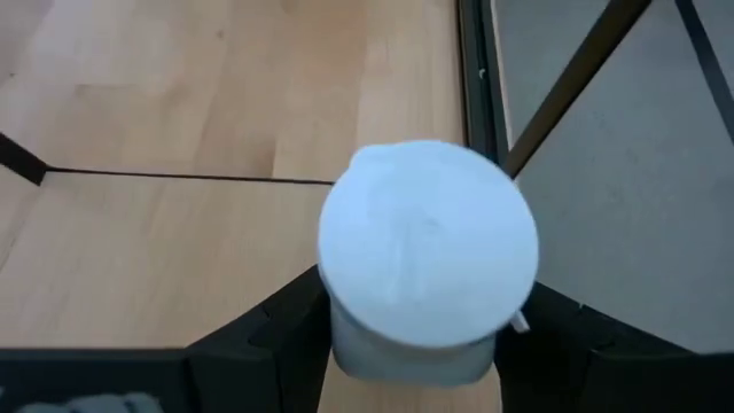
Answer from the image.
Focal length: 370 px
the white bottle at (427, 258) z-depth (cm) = 7.1
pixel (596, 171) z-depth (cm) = 114.7
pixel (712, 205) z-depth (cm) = 110.6
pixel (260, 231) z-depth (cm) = 15.2
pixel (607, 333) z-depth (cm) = 6.2
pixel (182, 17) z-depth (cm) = 26.9
